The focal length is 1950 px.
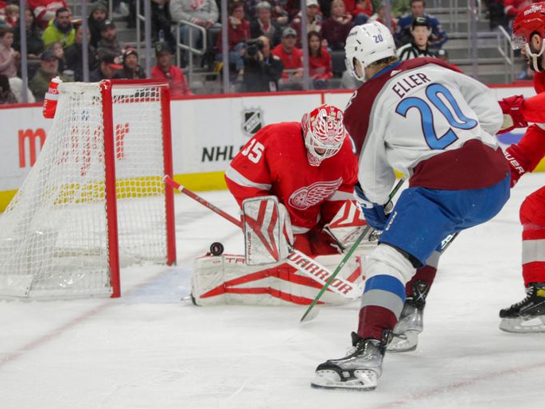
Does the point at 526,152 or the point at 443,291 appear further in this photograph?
the point at 443,291

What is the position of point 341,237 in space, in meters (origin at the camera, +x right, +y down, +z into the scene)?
(0.29, 0.14, 8.06)

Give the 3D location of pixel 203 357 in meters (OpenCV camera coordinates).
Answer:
(-0.22, 0.48, 6.17)

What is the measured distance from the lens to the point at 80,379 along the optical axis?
5709 millimetres

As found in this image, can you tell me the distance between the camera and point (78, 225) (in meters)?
8.45

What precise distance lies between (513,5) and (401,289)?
11962 millimetres

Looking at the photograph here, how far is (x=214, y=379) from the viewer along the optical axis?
565 centimetres

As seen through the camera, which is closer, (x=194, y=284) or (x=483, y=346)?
(x=483, y=346)

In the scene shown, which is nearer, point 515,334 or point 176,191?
point 515,334

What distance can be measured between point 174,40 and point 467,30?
2.78 metres

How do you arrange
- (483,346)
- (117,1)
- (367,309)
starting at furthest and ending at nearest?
(117,1) → (483,346) → (367,309)

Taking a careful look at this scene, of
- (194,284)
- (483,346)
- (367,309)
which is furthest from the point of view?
(194,284)

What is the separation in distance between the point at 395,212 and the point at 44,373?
1215 mm

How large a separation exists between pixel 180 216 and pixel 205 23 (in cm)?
304

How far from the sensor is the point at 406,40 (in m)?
15.7

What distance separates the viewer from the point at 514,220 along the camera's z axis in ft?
38.4

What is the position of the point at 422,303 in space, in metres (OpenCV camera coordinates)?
(0.50, 0.33, 6.47)

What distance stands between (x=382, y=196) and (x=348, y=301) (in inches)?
78.4

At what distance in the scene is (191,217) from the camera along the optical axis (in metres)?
12.5

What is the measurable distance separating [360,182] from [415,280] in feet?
2.73

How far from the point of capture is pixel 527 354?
613 cm

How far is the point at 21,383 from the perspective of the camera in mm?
5671

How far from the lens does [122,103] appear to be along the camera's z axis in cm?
953
